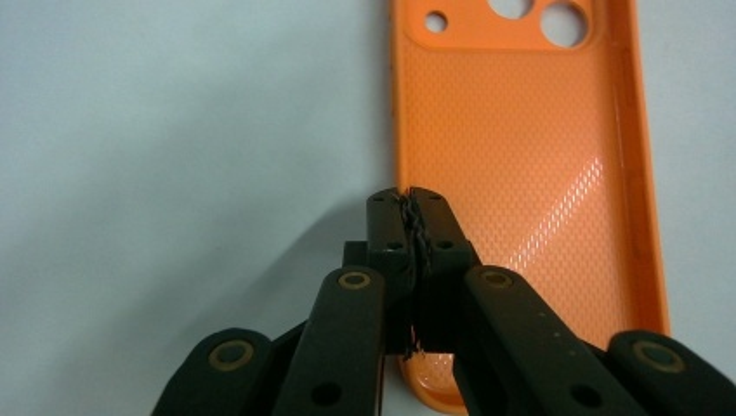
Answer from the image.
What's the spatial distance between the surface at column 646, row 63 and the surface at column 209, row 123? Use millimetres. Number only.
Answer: 147
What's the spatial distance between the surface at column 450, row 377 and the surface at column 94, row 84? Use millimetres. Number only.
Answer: 130
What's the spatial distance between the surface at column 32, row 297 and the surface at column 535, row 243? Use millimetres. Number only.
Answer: 137
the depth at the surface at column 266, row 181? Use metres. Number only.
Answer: 0.112
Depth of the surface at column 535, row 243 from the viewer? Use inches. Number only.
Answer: 3.9
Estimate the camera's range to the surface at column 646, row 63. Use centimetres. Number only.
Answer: 12.9
